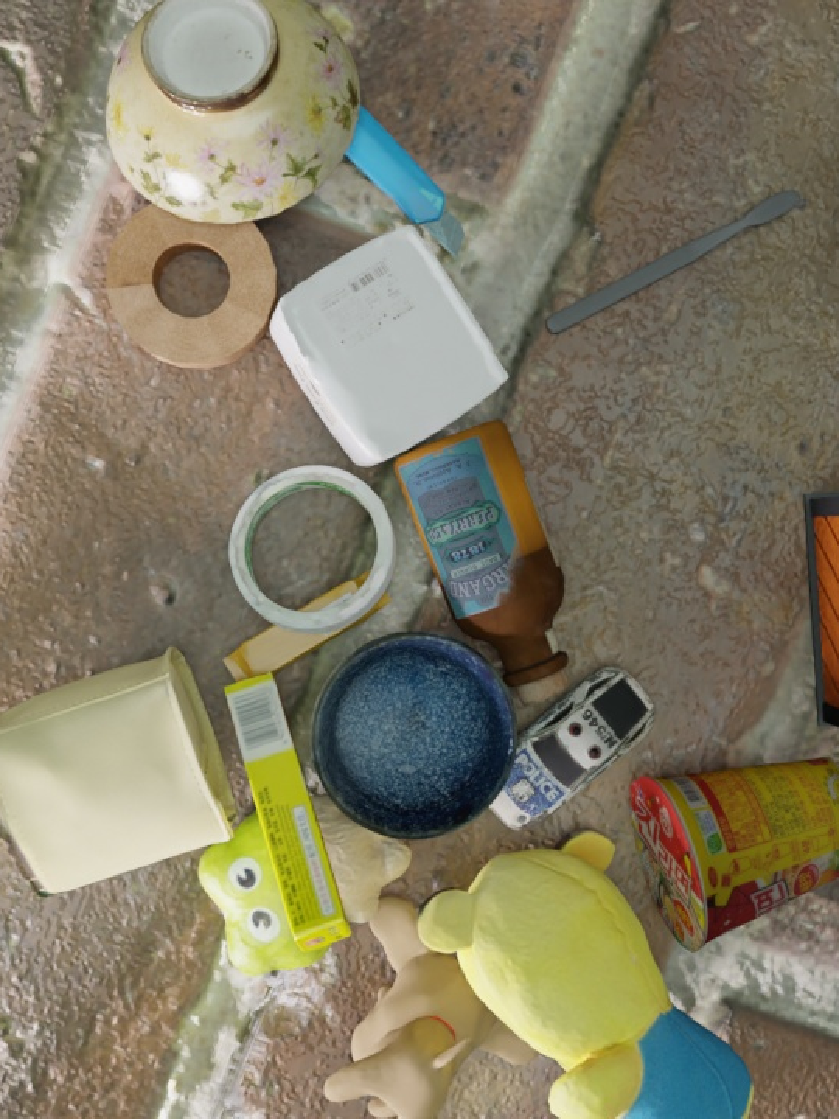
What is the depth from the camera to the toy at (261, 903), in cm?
81.0
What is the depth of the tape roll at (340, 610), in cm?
80.6
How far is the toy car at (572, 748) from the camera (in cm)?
82.4
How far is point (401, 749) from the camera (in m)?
0.78
